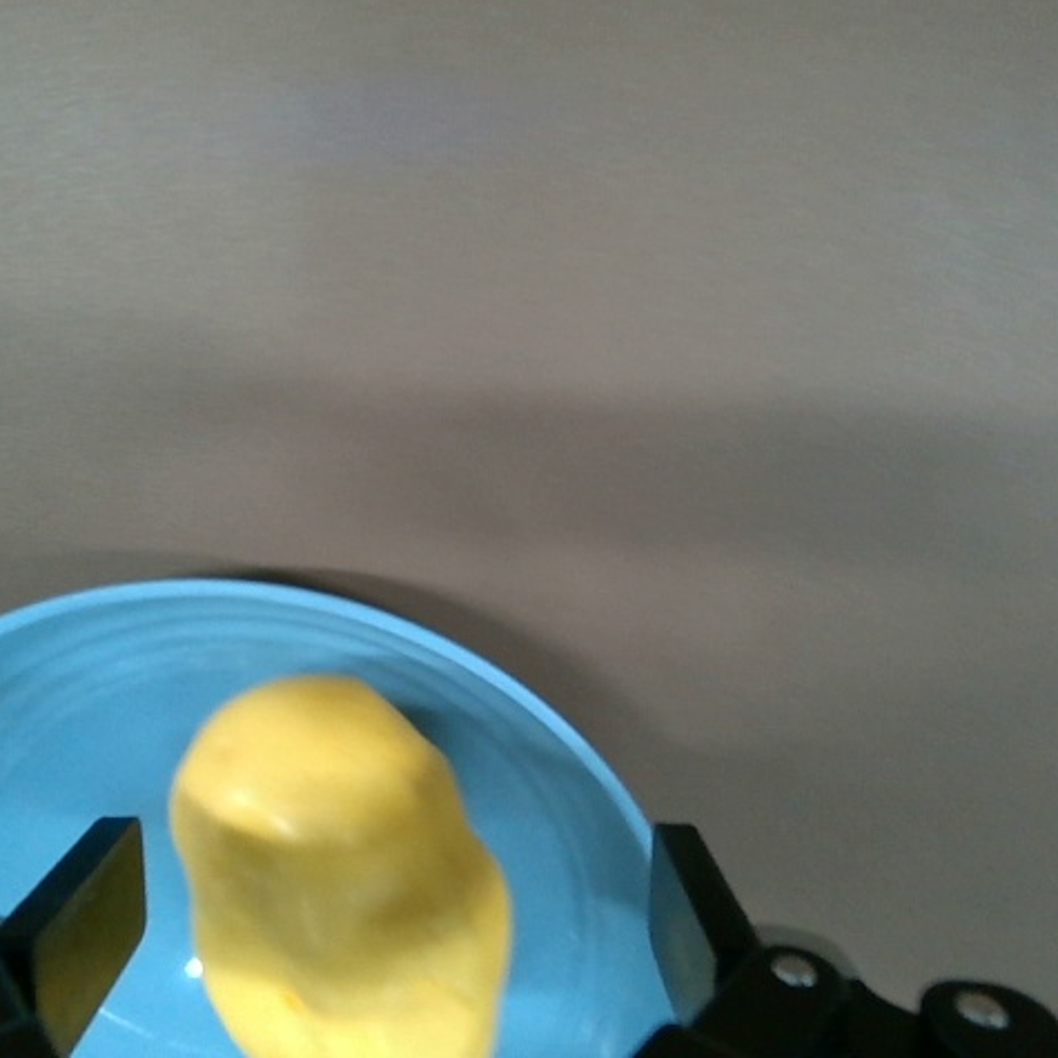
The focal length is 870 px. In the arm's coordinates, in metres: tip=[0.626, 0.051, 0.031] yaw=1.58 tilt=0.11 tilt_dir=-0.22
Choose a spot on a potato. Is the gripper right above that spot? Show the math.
Potato: pixel (337, 860)
Where the gripper would land: (405, 840)
Offset right in the picture ≈ -0.010 m
Offset up in the picture ≈ 0.006 m (as if seen from straight overhead; perspective puts the point's pixel below the landing spot)
Picture right, in the arm's axes = (cos(yaw), sin(yaw)) = (cos(1.58), sin(1.58)) = (-0.009, 1.000)
Picture up, in the arm's axes = (-sin(yaw), cos(yaw)) = (-1.000, -0.009)
Move = offset right × picture right + offset up × picture up = -0.010 × (-0.009, 1.000) + 0.006 × (-1.000, -0.009) = (-0.006, -0.010) m
Target = tip + move = (0.626, 0.051) + (-0.006, -0.010) = (0.620, 0.041) m
Distance to move = √((-0.006)² + (-0.010)²) = 0.012 m
Lined up (within 0.02 m)? 0.012 < 0.02, so yes
